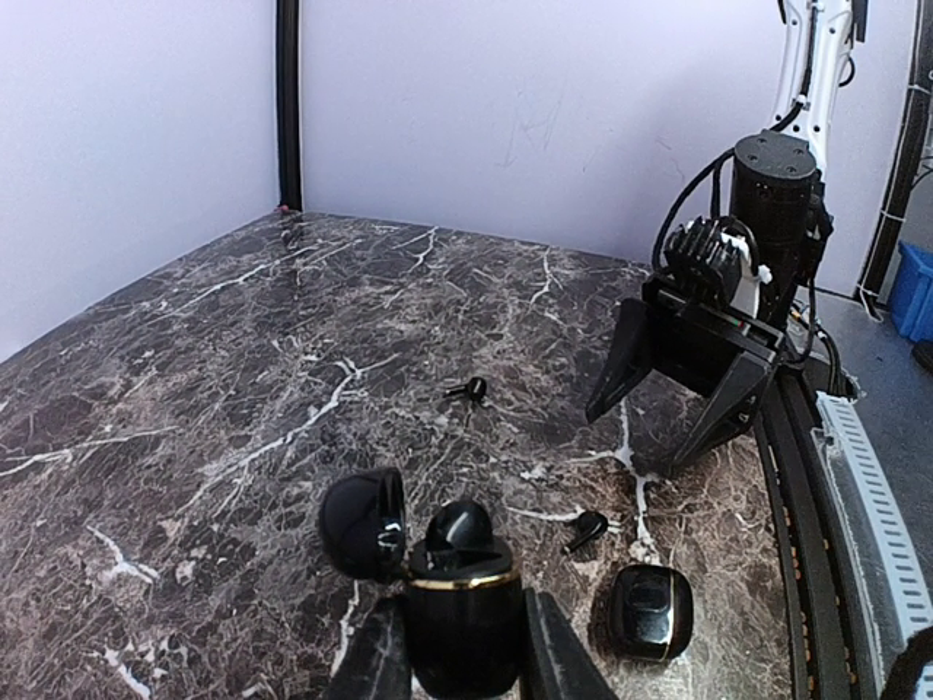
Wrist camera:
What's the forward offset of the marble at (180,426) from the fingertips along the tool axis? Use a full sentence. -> Along the gripper's pointing direction, the marble at (180,426) lies ahead of the fingertips by 21.6 cm.
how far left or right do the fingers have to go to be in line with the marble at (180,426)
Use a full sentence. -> In the left-right direction, the marble at (180,426) is displaced from the claw by 20.8 cm to the left.
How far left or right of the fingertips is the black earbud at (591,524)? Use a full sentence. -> Laterally, the black earbud at (591,524) lies away from the gripper tips by 7.7 cm to the right.
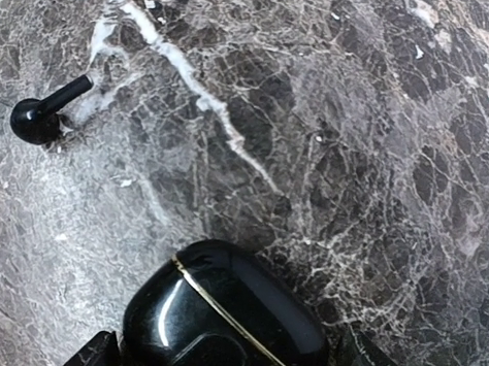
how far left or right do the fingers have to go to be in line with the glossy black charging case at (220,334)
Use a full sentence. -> In the left-right direction, the glossy black charging case at (220,334) is displaced from the claw by 0.2 cm to the left.
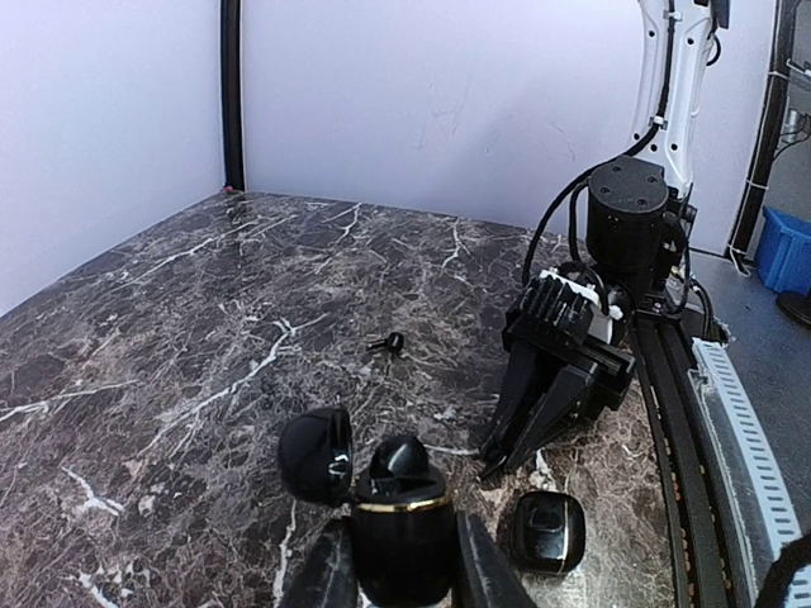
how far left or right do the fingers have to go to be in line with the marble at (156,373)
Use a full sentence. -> In the left-right direction, the marble at (156,373) is displaced from the claw by 21.1 cm to the left.
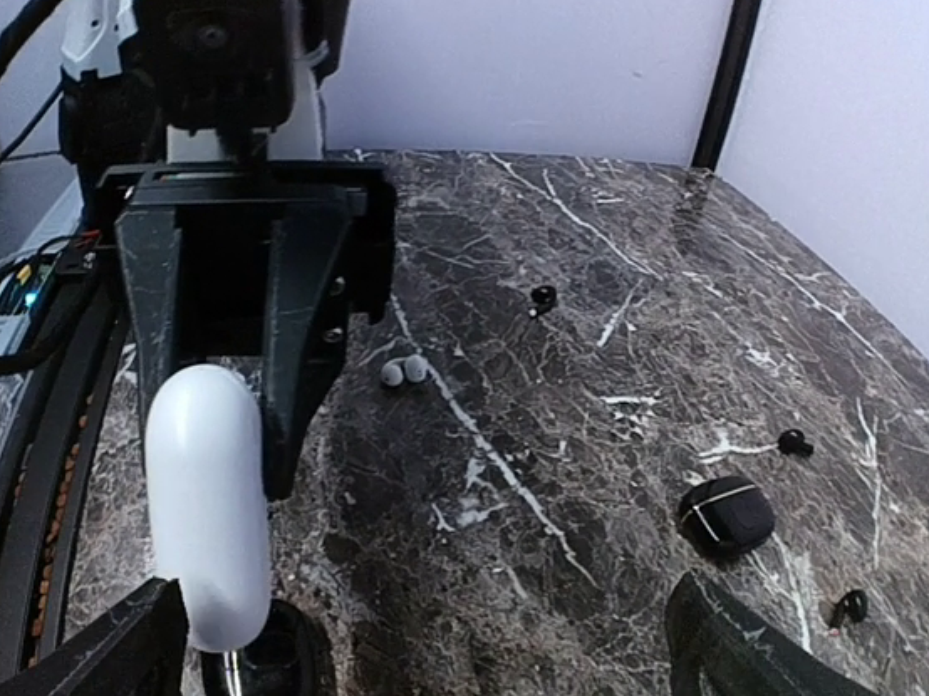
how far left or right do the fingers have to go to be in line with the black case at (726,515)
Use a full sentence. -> In the left-right direction, the black case at (726,515) is displaced from the claw by 15.0 cm to the right.
